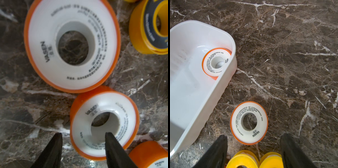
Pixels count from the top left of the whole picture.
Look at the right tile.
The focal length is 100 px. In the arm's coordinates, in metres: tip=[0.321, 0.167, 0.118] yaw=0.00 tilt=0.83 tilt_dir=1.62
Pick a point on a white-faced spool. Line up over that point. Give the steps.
White-faced spool: at (249, 123)
Where the gripper would land: (256, 132)
Gap right in the image ≈ -0.015 m
Gap up in the image ≈ 0.015 m
Image right, in the arm's axes = (cos(yaw), sin(yaw)) = (cos(0.00), sin(0.00)) = (1.000, 0.000)
Image up, in the arm's axes = (-sin(yaw), cos(yaw)) = (0.000, 1.000)
Move = gap right × image right + gap up × image up = -0.015 × (1.000, 0.000) + 0.015 × (0.000, 1.000) = (-0.015, 0.015) m
New position = tip + move = (0.321, 0.167) + (-0.015, 0.015) = (0.306, 0.182) m
Distance to move = √((-0.015)² + 0.015²) = 0.021 m
Already lined up (within 0.02 m)? 0.021 ≥ 0.02, so no
